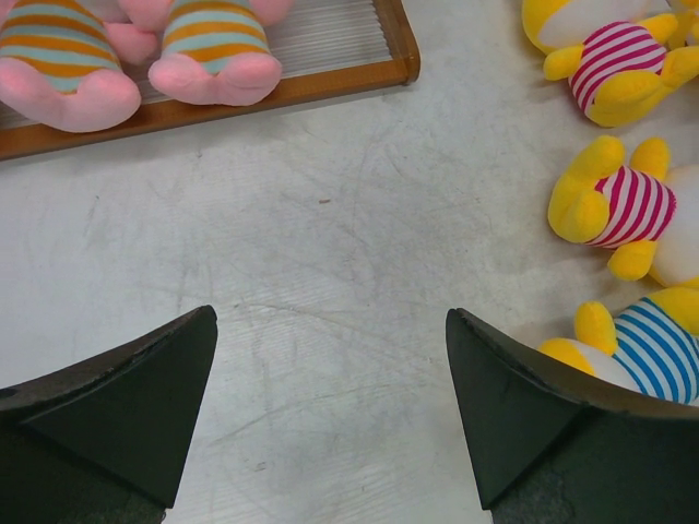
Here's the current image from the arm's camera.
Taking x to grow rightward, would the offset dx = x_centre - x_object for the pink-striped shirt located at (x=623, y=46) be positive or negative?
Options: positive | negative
negative

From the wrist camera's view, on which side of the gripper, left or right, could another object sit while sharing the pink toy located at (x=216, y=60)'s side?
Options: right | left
left

